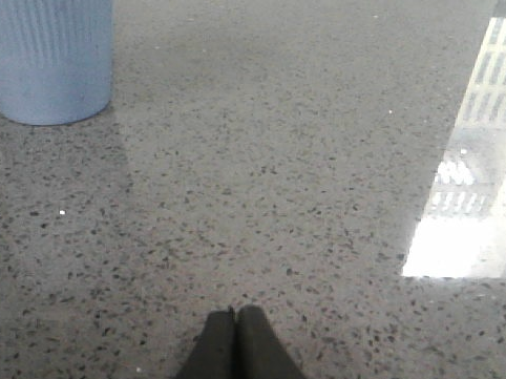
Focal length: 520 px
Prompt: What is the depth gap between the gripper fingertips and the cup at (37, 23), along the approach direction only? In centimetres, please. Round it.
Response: 14 centimetres along the approach axis.

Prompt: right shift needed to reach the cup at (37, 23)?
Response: No

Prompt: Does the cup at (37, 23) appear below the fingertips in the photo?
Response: No.

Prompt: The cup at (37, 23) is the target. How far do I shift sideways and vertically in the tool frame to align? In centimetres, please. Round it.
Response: Shift 9 centimetres left and 7 centimetres up.

